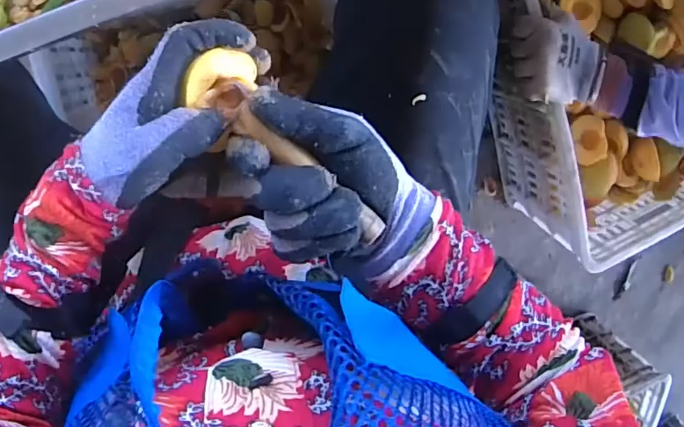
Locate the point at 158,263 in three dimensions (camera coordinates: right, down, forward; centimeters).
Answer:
(-15.7, 4.6, 45.3)

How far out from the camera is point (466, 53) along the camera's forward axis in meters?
0.453

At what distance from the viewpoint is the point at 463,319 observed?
0.358 m

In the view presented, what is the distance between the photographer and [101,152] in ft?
0.939

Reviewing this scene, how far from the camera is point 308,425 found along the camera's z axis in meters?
0.274

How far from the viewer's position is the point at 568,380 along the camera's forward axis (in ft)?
1.121

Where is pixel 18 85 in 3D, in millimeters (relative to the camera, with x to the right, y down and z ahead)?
(-318, -124, 457)

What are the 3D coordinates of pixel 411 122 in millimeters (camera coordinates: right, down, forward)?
(60, -73, 451)

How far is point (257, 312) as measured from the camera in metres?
0.398

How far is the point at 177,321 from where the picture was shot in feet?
1.239

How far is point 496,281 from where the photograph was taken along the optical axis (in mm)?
359

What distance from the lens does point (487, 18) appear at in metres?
0.465
